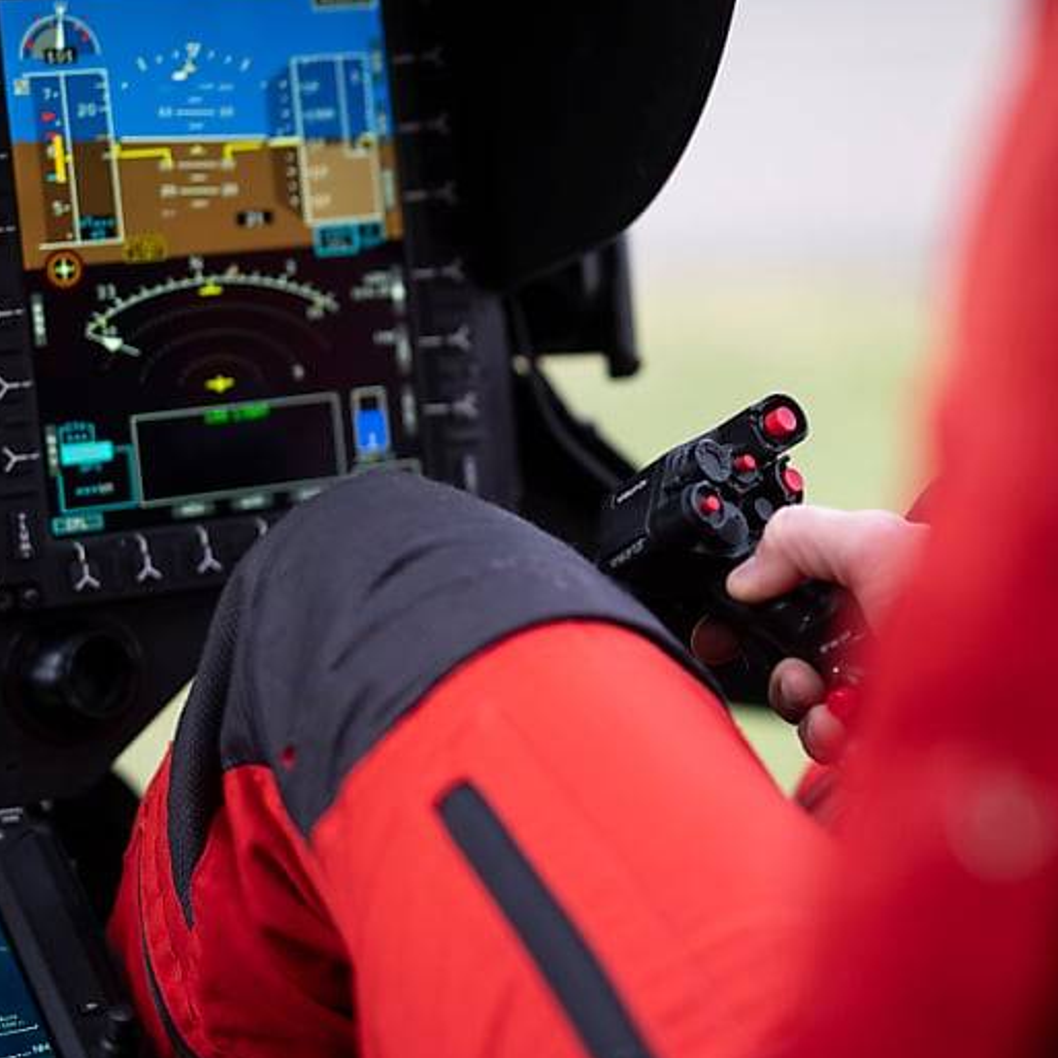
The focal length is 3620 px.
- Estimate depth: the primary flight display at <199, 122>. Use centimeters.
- 139.9 cm
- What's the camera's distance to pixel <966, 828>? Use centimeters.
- 76.5 cm
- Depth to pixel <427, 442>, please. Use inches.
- 57.3 in
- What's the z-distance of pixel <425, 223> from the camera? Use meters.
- 1.445 m
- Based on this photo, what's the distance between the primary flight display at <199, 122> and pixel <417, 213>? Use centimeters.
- 9.8 cm
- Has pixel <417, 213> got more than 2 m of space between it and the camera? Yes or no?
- No
